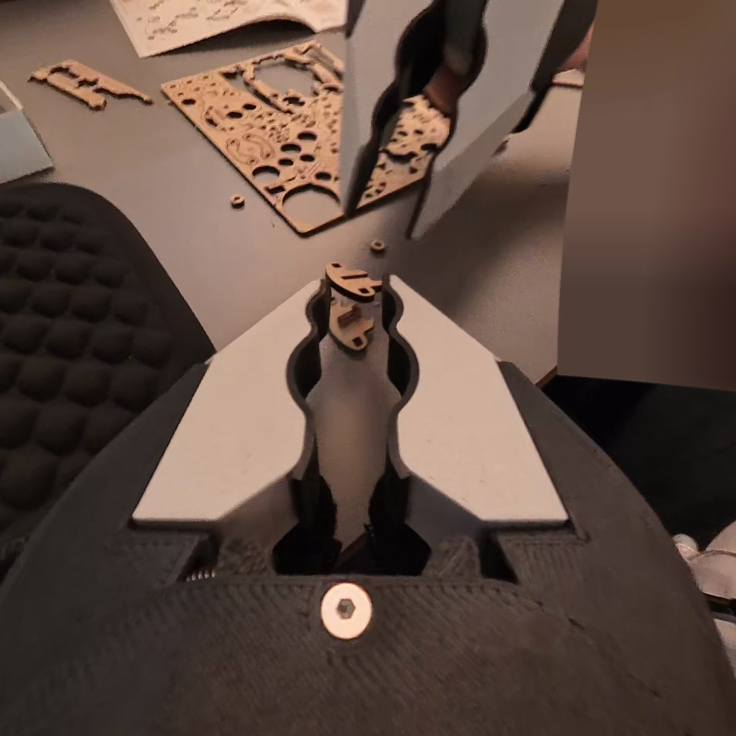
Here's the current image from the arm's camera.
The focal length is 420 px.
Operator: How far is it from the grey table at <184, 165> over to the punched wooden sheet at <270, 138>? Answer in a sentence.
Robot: The distance is about 5.5 cm.
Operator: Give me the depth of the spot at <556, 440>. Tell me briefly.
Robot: Looks like 7.9 cm.
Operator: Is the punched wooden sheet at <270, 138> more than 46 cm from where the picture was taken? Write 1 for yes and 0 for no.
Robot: 0
